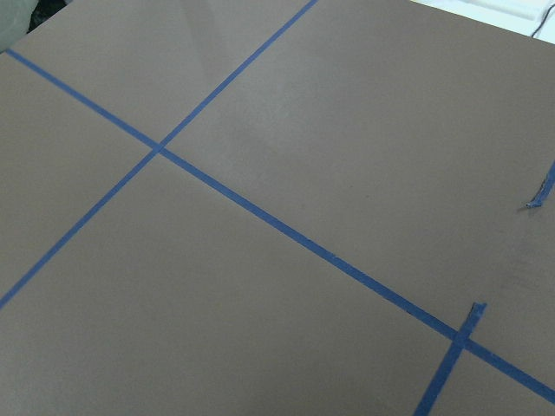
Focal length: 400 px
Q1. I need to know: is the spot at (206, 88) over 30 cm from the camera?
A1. Yes.

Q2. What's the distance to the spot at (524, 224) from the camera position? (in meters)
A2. About 0.398 m.

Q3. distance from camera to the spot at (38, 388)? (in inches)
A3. About 15.4 in.

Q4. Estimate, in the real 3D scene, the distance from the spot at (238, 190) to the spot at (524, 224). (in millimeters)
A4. About 301 mm.

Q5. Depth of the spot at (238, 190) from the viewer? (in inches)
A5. About 18.5 in.

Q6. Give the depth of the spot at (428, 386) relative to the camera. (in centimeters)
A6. About 34.1 cm.

